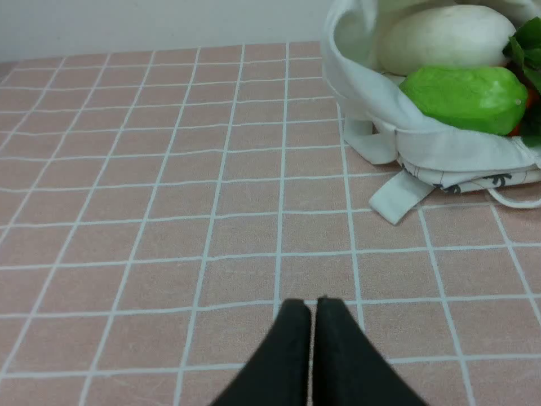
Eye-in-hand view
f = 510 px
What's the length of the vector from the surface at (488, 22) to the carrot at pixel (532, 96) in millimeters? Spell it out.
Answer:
sixty-three millimetres
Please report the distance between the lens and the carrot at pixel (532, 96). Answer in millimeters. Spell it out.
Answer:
three hundred twenty millimetres
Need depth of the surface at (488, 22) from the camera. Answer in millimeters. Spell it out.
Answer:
three hundred forty-four millimetres
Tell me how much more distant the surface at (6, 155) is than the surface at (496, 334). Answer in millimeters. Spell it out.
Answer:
one hundred sixty-two millimetres
